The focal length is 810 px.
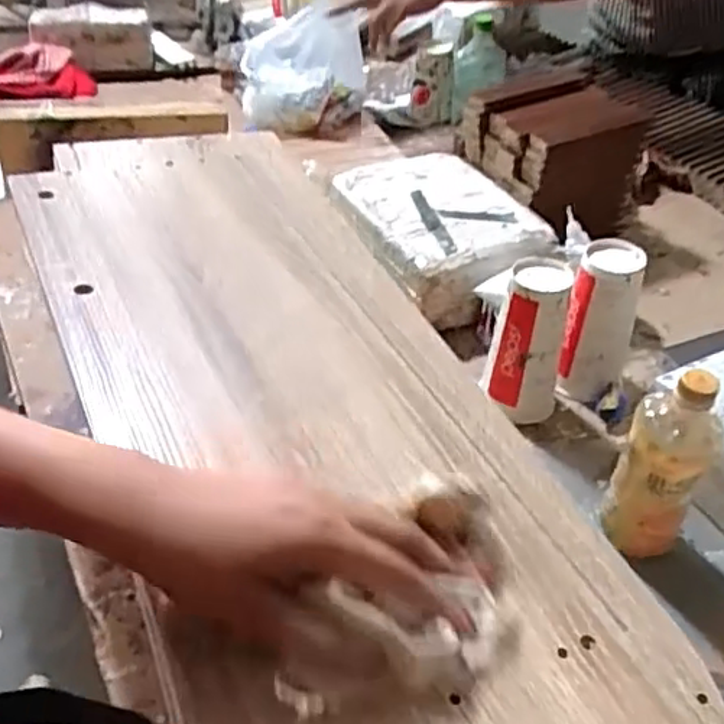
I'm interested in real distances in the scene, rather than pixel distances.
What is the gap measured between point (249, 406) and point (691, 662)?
293 millimetres

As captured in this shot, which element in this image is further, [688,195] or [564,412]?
[688,195]

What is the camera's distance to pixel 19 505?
367mm

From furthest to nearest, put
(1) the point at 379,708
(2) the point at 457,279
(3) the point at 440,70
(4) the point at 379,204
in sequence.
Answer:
(3) the point at 440,70
(4) the point at 379,204
(2) the point at 457,279
(1) the point at 379,708

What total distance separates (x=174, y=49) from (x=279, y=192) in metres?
1.27

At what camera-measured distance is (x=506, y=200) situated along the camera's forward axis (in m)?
1.11

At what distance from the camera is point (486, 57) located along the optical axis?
147.4cm

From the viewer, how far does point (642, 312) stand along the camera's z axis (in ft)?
3.63

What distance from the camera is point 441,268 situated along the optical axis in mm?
992

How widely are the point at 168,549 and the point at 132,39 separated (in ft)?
5.31

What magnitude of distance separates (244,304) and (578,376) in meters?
0.47

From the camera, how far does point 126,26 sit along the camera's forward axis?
1748mm

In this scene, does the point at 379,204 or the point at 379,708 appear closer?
the point at 379,708

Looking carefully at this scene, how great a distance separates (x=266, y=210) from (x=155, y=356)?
252 mm

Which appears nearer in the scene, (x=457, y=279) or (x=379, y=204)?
(x=457, y=279)

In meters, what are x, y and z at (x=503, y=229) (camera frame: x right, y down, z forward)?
(0.184, -0.173, 1.062)

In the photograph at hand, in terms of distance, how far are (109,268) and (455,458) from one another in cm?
32.6

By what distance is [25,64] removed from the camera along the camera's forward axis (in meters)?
1.53

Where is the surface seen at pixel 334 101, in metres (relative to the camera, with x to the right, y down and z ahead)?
(-0.050, -0.472, 1.474)

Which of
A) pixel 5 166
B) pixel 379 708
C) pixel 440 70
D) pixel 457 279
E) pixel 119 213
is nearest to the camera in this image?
pixel 379 708

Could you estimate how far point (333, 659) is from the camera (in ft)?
1.19

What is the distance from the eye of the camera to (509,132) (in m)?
1.09

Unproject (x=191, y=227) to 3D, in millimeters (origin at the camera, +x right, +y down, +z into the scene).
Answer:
(-158, -124, 747)
